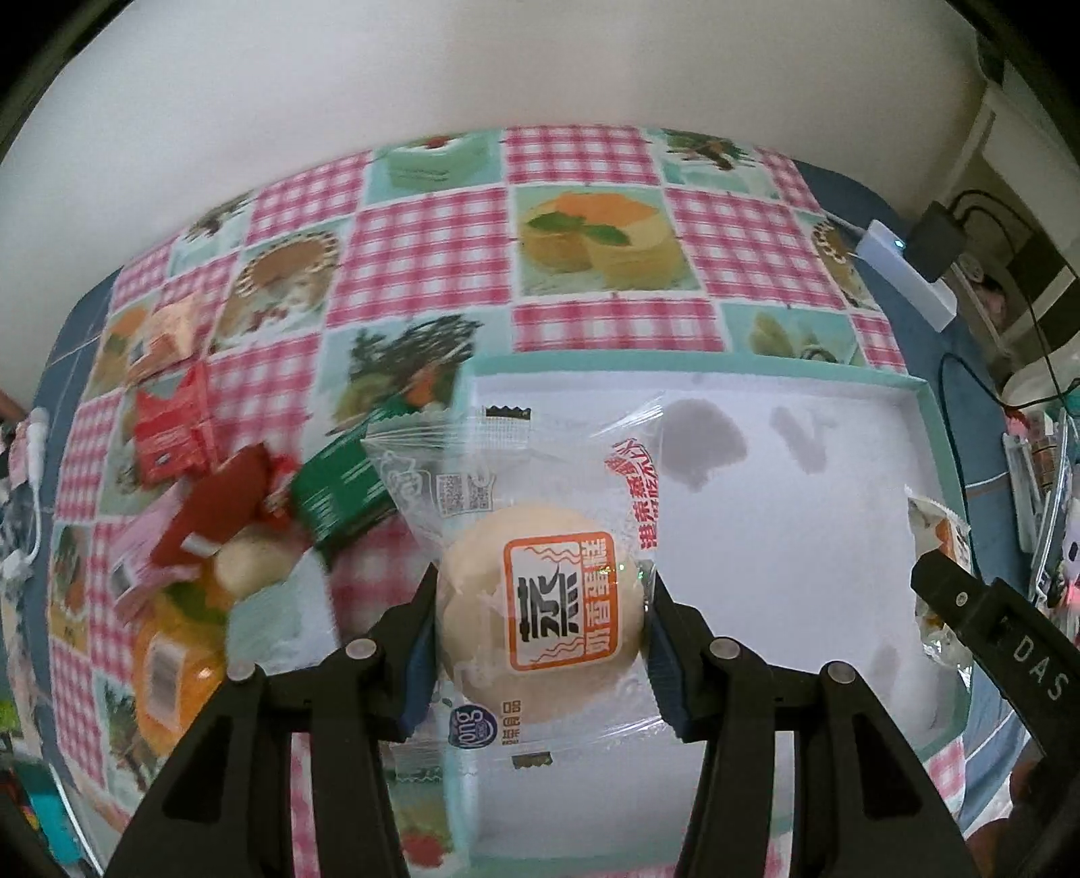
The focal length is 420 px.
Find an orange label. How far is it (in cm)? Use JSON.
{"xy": [560, 580], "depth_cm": 8.5}
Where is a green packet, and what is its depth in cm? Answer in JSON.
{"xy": [339, 498], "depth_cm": 16.8}
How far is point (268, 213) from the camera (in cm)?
26.8
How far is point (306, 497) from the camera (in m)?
0.169
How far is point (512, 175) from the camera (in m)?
0.266
